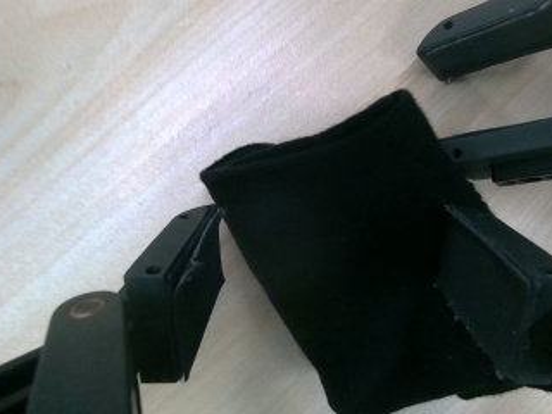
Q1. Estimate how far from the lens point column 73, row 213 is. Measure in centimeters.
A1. About 12.0cm

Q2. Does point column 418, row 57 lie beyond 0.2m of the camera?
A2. No

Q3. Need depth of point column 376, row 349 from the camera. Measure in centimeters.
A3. About 9.3cm

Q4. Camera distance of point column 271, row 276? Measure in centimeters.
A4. About 10.3cm

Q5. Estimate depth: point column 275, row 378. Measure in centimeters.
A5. About 12.8cm

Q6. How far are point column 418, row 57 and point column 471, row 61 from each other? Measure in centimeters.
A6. About 1.9cm

